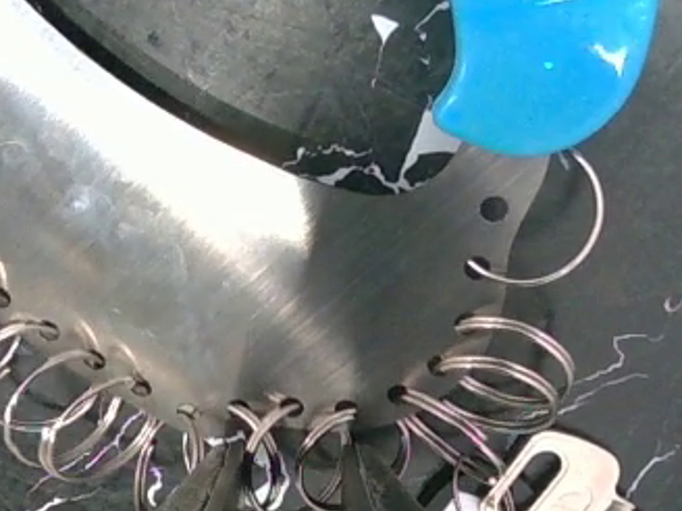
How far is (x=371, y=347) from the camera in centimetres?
13.6

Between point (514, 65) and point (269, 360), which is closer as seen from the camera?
point (514, 65)

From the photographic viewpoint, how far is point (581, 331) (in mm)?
140

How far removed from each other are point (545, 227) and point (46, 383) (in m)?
0.09

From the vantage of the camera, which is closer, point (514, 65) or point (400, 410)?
point (514, 65)

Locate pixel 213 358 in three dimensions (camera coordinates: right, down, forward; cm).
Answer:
(-2.2, 1.8, 14.0)

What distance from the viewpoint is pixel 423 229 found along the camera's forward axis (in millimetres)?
127

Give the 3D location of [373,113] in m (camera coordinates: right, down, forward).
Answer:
(0.005, -0.021, 0.129)

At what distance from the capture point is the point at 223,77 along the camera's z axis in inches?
5.04

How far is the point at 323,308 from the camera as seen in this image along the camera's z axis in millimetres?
134

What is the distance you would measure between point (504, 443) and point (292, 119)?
69 mm

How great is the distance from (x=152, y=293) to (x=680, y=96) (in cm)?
8.7

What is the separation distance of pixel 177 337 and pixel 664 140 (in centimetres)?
8.4

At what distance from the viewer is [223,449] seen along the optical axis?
0.438ft

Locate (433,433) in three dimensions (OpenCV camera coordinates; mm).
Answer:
(17, 32, 145)

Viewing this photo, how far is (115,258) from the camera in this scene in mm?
134

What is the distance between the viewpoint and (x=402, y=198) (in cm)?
12.5

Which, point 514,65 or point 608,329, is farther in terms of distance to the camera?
point 608,329

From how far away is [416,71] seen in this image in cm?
12.6

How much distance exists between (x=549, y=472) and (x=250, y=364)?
0.194 feet
